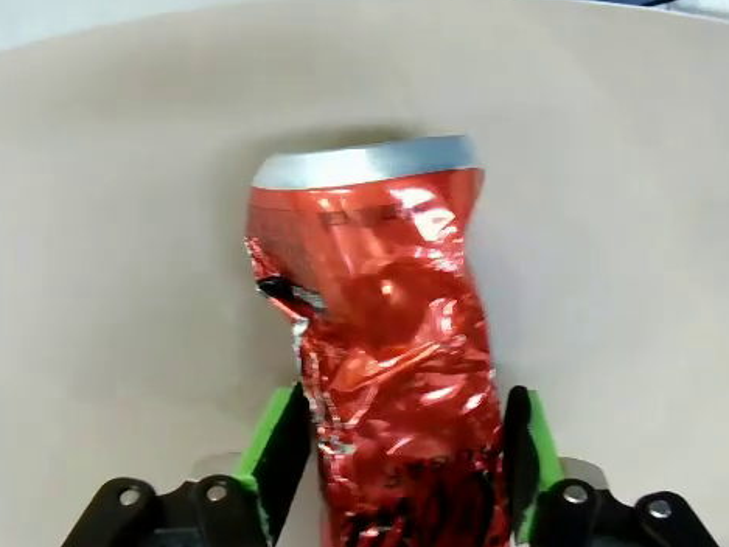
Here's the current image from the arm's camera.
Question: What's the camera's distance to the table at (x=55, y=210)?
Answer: The depth is 13.6 centimeters.

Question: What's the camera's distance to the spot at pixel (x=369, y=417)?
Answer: The depth is 11.4 centimeters.

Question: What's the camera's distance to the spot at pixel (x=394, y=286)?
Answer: The depth is 10.8 centimeters.

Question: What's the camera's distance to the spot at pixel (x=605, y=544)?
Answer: The depth is 9.2 centimeters.

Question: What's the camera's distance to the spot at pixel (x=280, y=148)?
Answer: The depth is 14.3 centimeters.

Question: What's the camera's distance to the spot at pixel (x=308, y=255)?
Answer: The depth is 10.8 centimeters.

